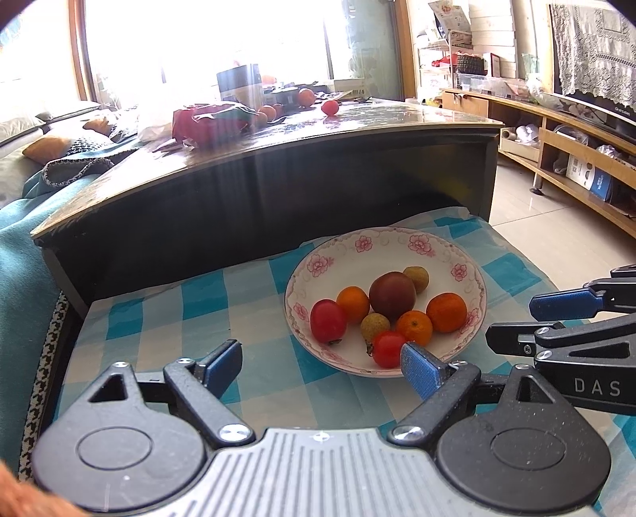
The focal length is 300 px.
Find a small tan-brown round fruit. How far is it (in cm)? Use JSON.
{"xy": [416, 273], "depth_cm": 26.1}
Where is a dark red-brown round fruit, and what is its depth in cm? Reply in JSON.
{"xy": [392, 293], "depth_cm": 23.4}
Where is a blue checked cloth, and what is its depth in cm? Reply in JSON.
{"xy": [283, 386], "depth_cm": 22.5}
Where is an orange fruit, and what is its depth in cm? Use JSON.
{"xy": [413, 325], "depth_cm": 21.4}
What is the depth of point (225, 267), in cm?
33.4
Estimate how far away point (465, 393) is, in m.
0.074
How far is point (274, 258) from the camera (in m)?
0.335
